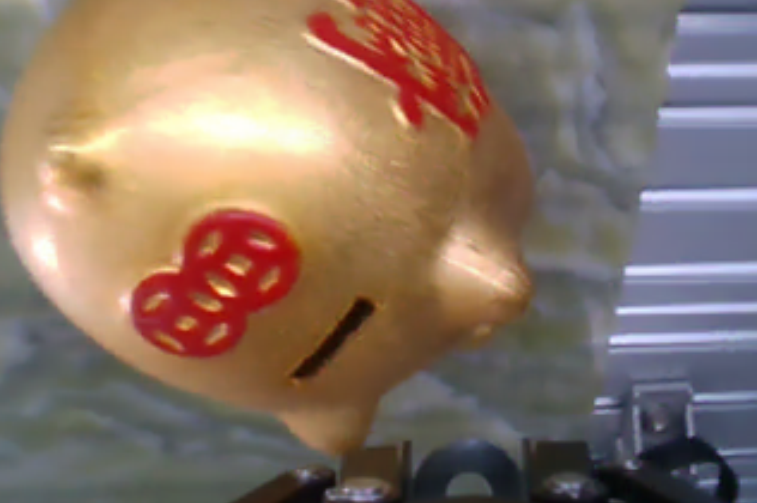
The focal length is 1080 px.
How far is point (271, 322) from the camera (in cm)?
27.4
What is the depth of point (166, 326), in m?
0.27
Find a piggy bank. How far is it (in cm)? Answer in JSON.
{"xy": [269, 176], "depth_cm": 25.9}
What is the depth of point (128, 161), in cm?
25.7
